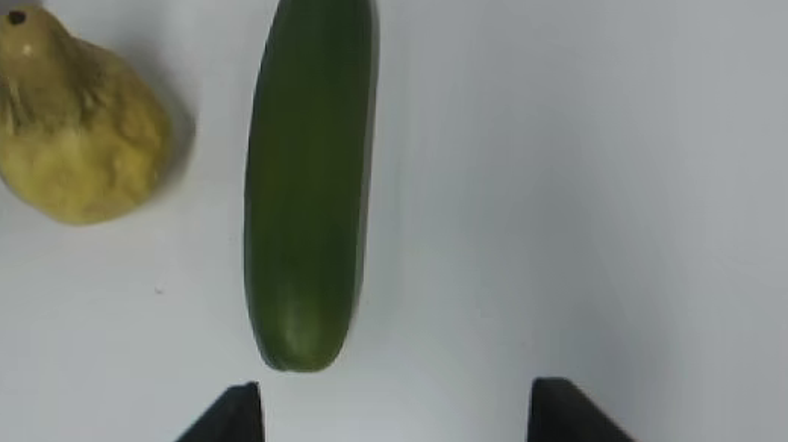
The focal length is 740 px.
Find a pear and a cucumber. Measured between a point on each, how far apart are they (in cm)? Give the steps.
Pear: pixel (76, 124), depth ≈ 27.5 cm
Cucumber: pixel (308, 162), depth ≈ 29.1 cm
Offset across the image ≈ 8.3 cm
Depth offset = 29.1 - 27.5 = 1.6 cm
Distance = √(offset across the image² + depth offset²) = √(8.3² + 1.6²) = 8.5 cm
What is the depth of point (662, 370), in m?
0.307
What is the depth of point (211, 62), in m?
0.342
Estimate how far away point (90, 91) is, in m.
0.277
